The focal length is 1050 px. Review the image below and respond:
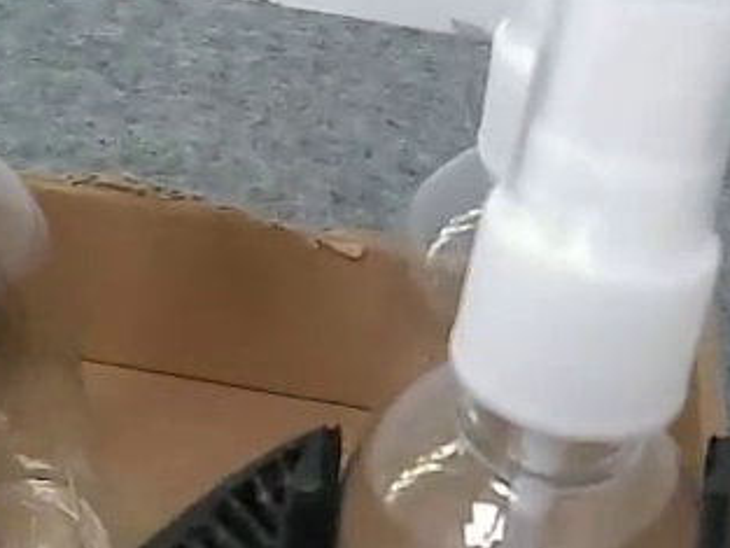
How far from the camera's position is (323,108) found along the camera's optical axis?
1.065 ft

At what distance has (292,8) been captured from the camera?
1.163ft

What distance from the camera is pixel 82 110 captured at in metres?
0.316

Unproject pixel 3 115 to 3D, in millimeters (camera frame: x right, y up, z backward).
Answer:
(-102, 45, -312)

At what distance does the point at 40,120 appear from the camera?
0.312 m

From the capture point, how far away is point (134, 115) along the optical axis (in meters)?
0.316

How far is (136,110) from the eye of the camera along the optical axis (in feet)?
1.043

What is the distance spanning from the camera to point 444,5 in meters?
0.335

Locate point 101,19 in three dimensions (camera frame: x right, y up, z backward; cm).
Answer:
(-8.4, 8.2, -34.6)

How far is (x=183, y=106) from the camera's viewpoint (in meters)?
0.320

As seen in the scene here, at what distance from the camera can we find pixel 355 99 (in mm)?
327
